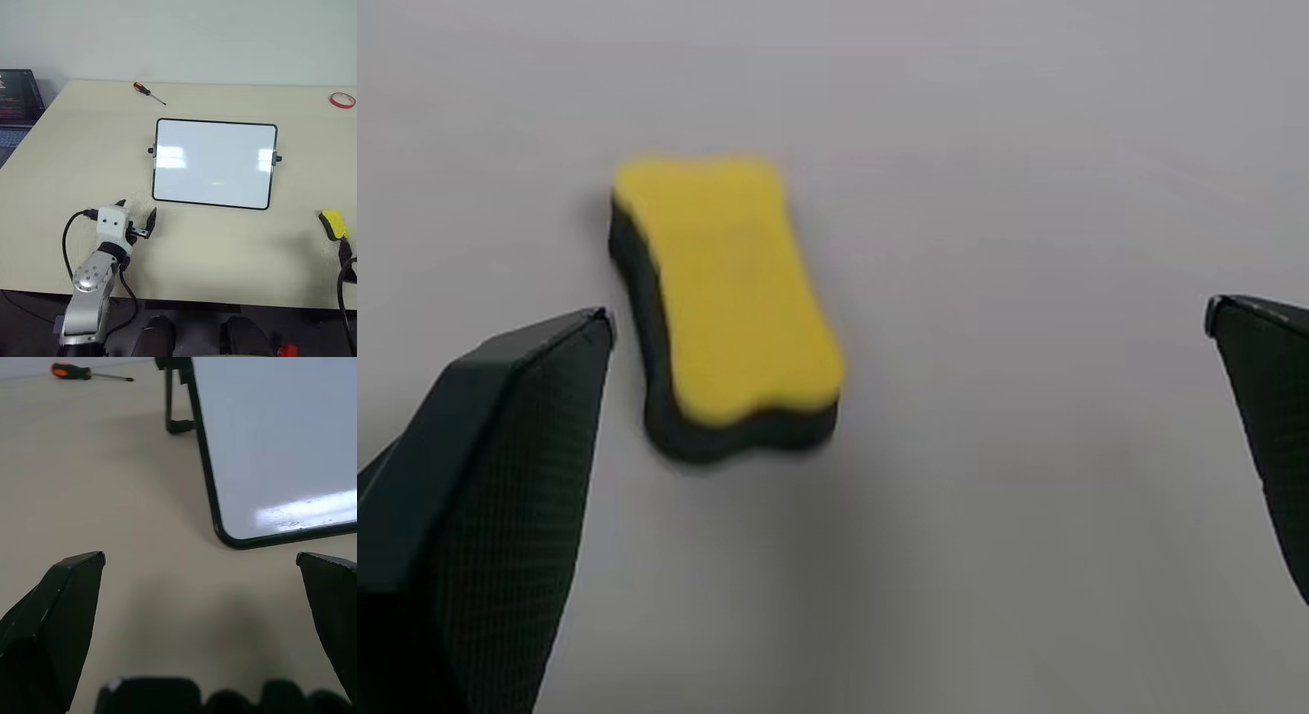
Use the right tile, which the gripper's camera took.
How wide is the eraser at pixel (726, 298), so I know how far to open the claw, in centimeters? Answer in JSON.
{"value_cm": 3.5}
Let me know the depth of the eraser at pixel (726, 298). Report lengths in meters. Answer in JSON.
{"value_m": 0.173}
